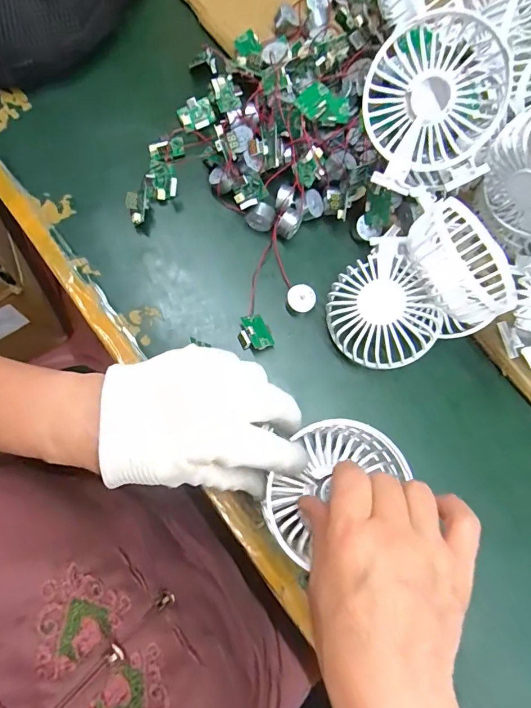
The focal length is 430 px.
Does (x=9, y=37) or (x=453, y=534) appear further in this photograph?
(x=9, y=37)

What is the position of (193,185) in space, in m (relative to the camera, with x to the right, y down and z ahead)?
(-0.064, -0.150, 0.382)

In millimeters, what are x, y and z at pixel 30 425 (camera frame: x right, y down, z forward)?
(-128, 39, 233)

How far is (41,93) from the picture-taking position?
0.40 m

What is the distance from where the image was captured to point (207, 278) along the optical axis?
364mm

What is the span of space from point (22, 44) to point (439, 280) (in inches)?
16.26

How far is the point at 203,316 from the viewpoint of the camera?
13.74 inches

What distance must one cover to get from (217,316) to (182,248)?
0.233ft

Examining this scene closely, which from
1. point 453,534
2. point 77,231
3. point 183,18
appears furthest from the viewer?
point 183,18

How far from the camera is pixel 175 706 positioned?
21.9cm

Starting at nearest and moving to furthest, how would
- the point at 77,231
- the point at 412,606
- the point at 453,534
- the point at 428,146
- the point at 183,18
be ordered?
the point at 412,606
the point at 453,534
the point at 428,146
the point at 77,231
the point at 183,18

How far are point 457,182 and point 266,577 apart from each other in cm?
31.8

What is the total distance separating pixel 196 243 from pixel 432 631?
0.32 m

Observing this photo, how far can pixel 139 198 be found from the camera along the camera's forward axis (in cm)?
35.2

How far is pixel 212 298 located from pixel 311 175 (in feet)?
0.43

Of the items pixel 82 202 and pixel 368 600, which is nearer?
pixel 368 600

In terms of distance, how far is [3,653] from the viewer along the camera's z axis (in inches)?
7.15

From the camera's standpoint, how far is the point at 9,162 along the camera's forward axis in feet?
1.23

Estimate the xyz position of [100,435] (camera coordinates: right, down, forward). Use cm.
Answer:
(-8.4, 4.1, 21.9)

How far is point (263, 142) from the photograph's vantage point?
366 millimetres

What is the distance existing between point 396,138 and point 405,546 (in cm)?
27.9

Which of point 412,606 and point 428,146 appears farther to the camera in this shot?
point 428,146

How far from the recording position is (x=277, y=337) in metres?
0.35
